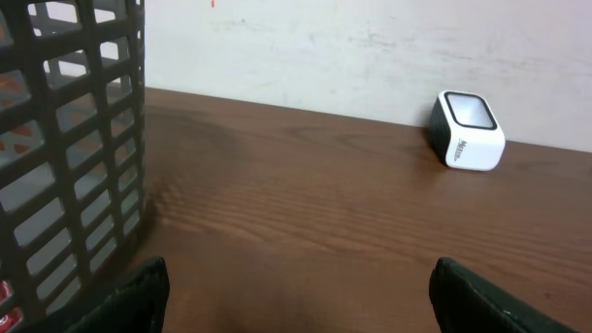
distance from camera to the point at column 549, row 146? Roughly 63.7 cm from the viewpoint.
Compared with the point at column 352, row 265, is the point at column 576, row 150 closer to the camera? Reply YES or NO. NO
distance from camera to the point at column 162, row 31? 55.2 cm from the camera.
